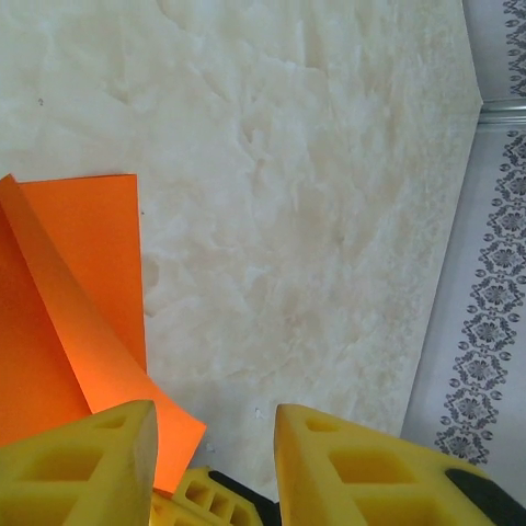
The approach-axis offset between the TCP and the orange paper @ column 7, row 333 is 56 millimeters.
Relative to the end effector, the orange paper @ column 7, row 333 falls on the left.
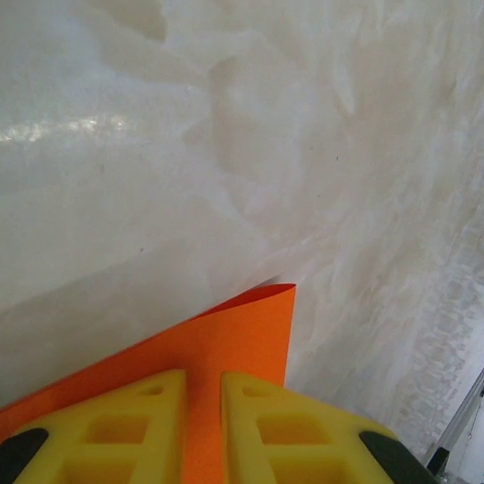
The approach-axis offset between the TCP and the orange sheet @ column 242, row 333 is 14 millimeters.
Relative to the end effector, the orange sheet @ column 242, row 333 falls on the right.
